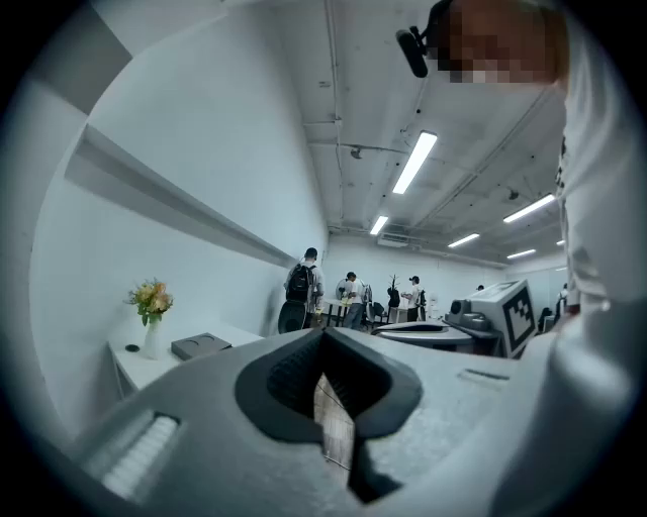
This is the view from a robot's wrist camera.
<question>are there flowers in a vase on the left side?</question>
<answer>yes, there are</answer>
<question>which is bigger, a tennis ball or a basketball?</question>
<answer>a basketball</answer>
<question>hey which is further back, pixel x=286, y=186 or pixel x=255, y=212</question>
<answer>Pixel x=286, y=186.</answer>
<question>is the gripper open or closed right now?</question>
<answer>open, at least partly</answer>
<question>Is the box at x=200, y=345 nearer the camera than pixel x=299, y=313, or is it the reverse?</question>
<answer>The box at x=200, y=345.</answer>
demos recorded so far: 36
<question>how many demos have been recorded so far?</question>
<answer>36 demos have been recorded so far.</answer>
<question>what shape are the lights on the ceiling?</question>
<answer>long, thin rectangles</answer>
